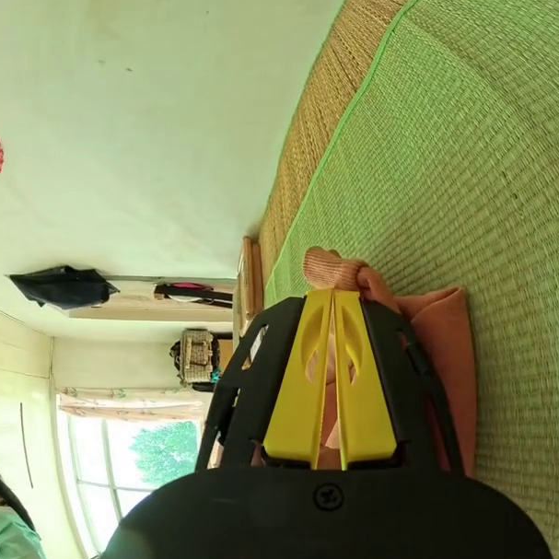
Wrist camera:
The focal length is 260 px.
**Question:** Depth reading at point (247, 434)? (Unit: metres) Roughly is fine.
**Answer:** 0.06 m

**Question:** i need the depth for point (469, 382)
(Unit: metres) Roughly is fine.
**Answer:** 0.11 m

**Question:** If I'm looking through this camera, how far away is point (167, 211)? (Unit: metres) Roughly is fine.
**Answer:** 0.89 m

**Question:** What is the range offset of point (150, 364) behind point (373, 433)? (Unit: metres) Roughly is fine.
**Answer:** 2.96 m

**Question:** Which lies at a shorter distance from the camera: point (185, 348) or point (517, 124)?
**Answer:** Point (517, 124)

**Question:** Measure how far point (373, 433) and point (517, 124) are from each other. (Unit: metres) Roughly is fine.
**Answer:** 0.16 m

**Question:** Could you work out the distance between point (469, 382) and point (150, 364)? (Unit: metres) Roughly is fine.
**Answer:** 3.54 m

